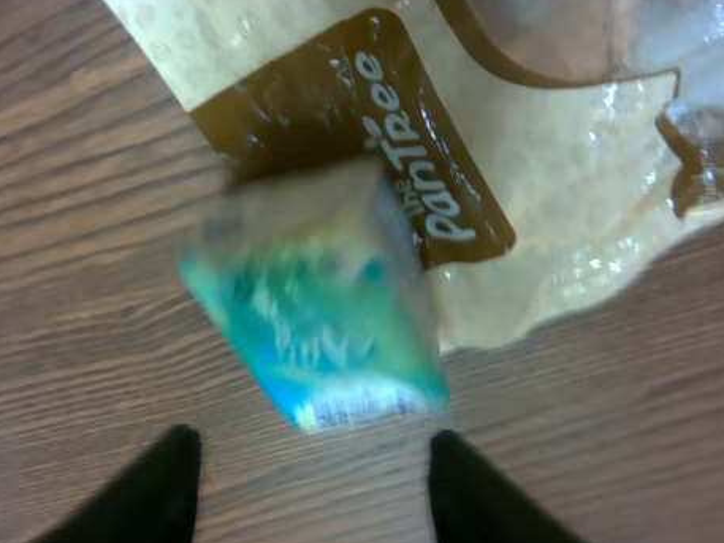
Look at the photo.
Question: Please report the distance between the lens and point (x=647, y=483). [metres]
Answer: 0.219 m, roughly.

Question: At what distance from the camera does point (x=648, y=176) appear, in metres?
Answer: I'd say 0.136 m.

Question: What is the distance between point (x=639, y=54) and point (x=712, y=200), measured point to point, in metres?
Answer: It's about 0.045 m.

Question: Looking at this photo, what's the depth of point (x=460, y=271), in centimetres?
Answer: Looks like 14.7 cm.

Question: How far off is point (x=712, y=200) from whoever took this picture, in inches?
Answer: Looks like 5.6 in.

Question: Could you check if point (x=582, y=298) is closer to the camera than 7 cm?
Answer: No.

